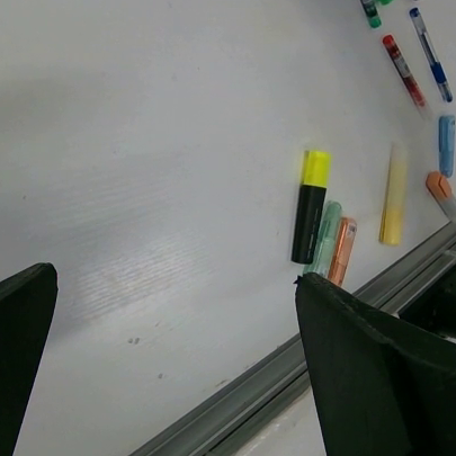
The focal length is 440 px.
**Which way is the yellow marker at <392, 218> from the gripper, left or right?**
right

**The red pen at <387, 41>, left or right of the fingertips, and how much (centimeters)? Leave out the unit. Count left as positive.**
-21.5

**How much farther forward along the approach axis is the red pen at <387, 41> than the fingertips (centimeters)? Leave out the unit.**
37.6

**What's the approach distance from the fingertips to the yellow marker at <392, 218> (centimeters)? Leave out the unit.**
25.1

